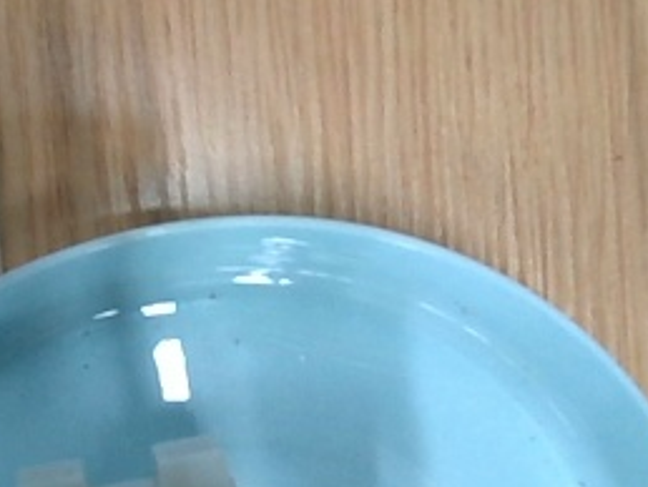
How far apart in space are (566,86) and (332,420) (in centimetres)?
7.9

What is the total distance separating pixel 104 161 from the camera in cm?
16.5

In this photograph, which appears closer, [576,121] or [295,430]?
[295,430]

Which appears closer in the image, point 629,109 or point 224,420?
point 224,420

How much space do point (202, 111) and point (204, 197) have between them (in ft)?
0.049

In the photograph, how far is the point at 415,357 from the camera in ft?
0.560

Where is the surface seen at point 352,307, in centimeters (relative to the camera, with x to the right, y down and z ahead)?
(0.5, 1.1, 16.5)

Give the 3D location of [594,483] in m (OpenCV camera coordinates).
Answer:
(0.049, 0.044, 0.183)

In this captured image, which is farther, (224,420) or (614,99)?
(614,99)

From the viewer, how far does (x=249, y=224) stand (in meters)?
0.152

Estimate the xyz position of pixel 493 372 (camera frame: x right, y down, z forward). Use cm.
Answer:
(3.0, 2.3, 17.5)

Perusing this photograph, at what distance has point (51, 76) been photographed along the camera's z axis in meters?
0.162

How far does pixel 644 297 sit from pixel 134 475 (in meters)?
0.107

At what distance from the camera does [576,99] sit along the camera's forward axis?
0.192m

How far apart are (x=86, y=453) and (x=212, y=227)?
0.139ft

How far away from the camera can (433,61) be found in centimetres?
18.3

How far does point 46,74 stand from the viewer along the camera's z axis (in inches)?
6.37

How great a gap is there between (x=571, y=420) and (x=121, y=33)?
105mm

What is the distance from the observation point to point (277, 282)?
0.161 meters

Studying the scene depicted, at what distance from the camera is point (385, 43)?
18.0 cm

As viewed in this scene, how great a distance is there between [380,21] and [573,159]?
4.7cm
